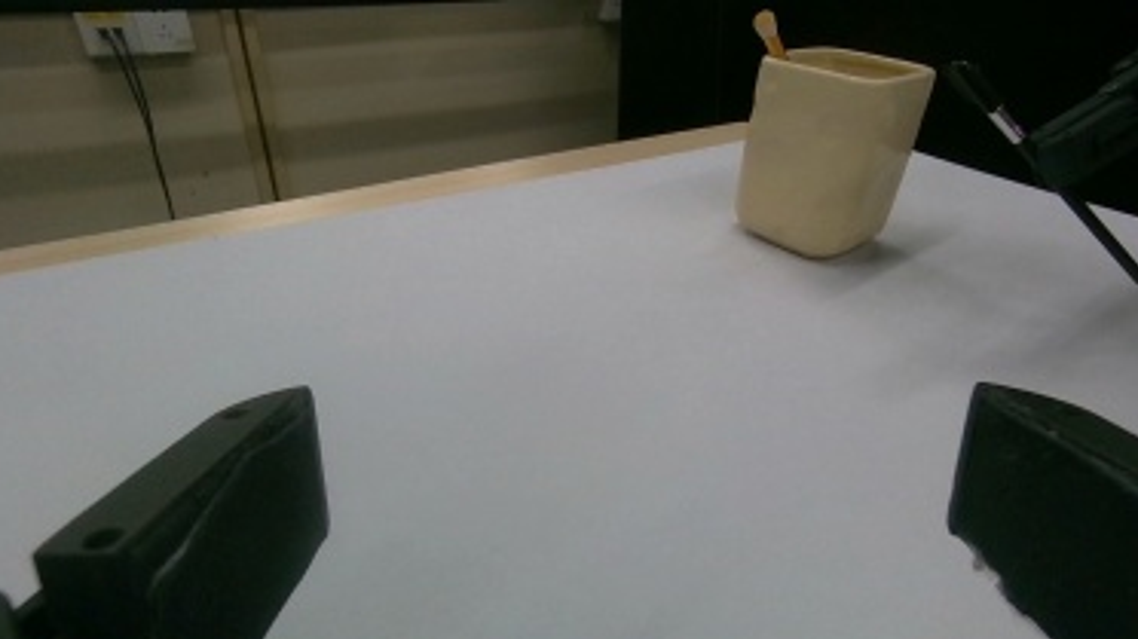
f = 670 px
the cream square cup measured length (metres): 0.137
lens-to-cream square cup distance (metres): 0.366
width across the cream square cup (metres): 0.095
